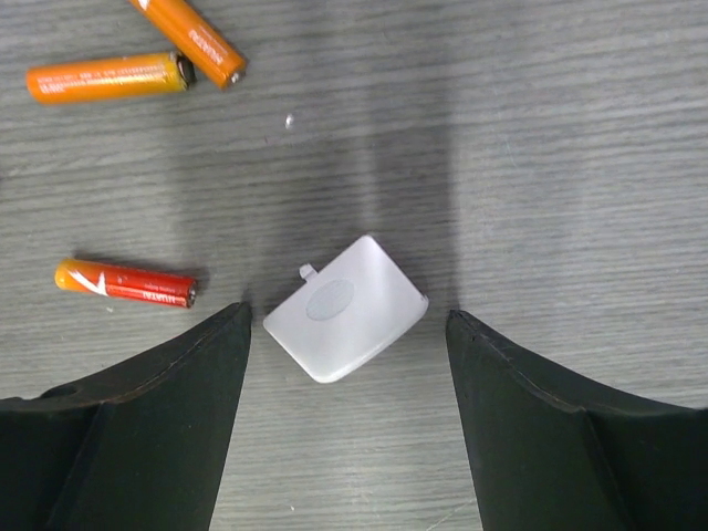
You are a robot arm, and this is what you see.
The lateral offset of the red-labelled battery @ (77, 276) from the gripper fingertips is 0.085 meters left.
